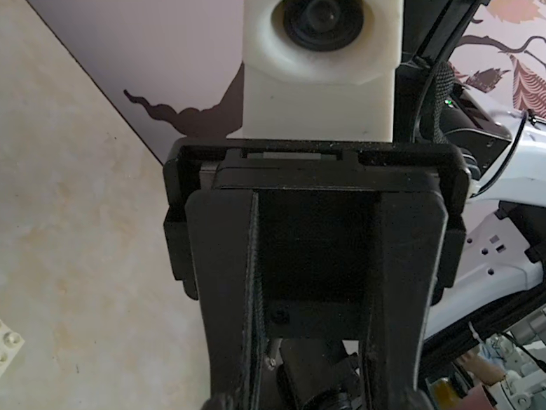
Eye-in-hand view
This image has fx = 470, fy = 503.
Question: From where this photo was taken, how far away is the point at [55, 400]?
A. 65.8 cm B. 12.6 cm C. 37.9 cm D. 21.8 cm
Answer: C. 37.9 cm

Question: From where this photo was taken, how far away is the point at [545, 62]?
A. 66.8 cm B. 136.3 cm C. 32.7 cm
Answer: A. 66.8 cm

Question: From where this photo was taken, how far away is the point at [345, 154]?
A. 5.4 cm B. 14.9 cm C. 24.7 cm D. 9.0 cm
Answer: B. 14.9 cm

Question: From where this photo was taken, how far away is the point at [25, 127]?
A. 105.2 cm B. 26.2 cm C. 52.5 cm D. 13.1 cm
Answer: C. 52.5 cm

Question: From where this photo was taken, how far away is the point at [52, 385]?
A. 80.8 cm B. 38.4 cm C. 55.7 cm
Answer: B. 38.4 cm

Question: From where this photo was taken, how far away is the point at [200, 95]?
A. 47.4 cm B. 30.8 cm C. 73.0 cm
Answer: C. 73.0 cm

